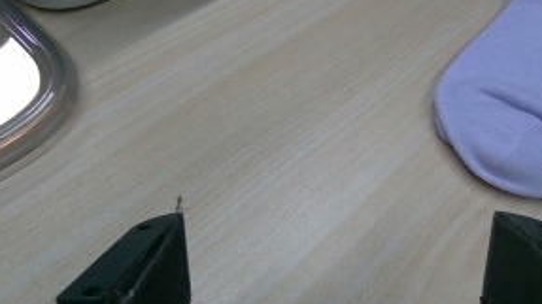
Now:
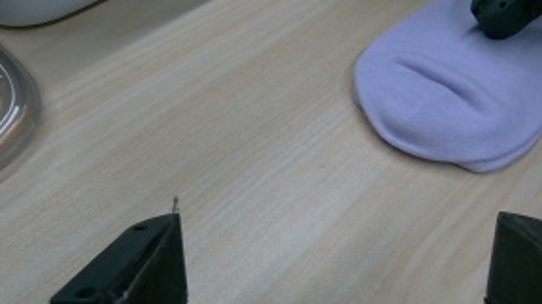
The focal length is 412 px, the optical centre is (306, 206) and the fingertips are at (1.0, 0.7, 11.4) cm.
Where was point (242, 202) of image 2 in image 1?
[271, 183]
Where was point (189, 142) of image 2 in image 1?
[220, 123]
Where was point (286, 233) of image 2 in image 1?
[314, 213]
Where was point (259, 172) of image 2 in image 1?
[288, 154]
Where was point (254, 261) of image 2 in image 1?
[282, 239]
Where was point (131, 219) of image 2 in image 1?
[162, 196]
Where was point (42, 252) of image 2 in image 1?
[78, 223]
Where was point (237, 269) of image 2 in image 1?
[267, 245]
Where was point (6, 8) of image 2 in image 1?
out of view
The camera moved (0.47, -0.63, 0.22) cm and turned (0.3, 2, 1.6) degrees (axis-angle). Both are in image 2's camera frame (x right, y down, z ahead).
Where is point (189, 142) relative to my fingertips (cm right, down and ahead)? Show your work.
Match in image 1: (220, 123)
Lens distortion: small
With the camera's turn undone = (220, 123) rotated by (-0.3, -2, -1.6) degrees = (203, 127)
Shift in y = 127 - 142 = -15 px
Pixels from centre = 127 - 206 = -79 px
Depth = (focal length * move down - pixels from centre * move ahead) / shift = (412 * (-0.63) - (-79) * 0.22) / (-15) = (-259.56 - (-17.38)) / (-15) = -242.18 / (-15) = 16.1 cm
Right of the camera = (x - centre x) * depth / focal length = (189 - 306) * 16.1 / 412 = -4.6 cm
Down from the camera = (y - centre y) * depth / focal length = (142 - 206) * 16.1 / 412 = -2.5 cm
Offset = (right, down, depth) - fingertips = (-4.6, -2.5, 16.1) - (1.0, 0.7, 11.4) = (-5.6, -3.2, 4.7) cm
Is that point where the fingertips would close? no
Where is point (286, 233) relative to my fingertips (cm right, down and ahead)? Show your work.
Match in image 1: (314, 213)
Lens distortion: small
With the camera's turn undone = (314, 213) rotated by (-0.3, -2, -1.6) degrees = (300, 215)
Shift in y = 215 - 233 = -18 px
Pixels from centre = 215 - 206 = 9 px
Depth = (focal length * move down - pixels from centre * move ahead) / shift = (412 * (-0.63) - 9 * 0.22) / (-18) = (-259.56 - 1.98) / (-18) = -261.54 / (-18) = 14.5 cm
Right of the camera = (x - centre x) * depth / focal length = (286 - 306) * 14.5 / 412 = -0.7 cm
Down from the camera = (y - centre y) * depth / focal length = (233 - 206) * 14.5 / 412 = 1.0 cm
Offset = (right, down, depth) - fingertips = (-0.7, 1.0, 14.5) - (1.0, 0.7, 11.4) = (-1.7, 0.3, 3.1) cm
Is that point where the fingertips would close? no
